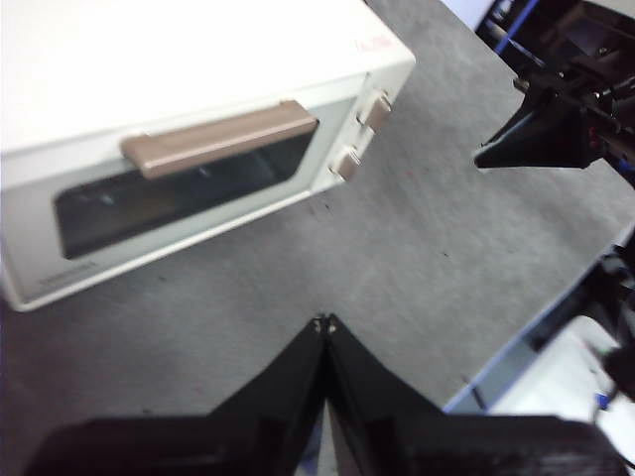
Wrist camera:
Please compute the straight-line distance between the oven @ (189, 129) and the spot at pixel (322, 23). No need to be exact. about 17 centimeters
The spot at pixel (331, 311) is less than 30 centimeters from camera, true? no
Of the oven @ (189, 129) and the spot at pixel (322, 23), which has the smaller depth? the oven @ (189, 129)
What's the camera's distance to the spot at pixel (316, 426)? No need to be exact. about 10 centimeters
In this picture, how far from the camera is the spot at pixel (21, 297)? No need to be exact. about 33 centimeters
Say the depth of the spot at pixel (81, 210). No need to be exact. about 29 centimeters
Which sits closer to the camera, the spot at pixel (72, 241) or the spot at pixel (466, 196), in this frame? the spot at pixel (72, 241)
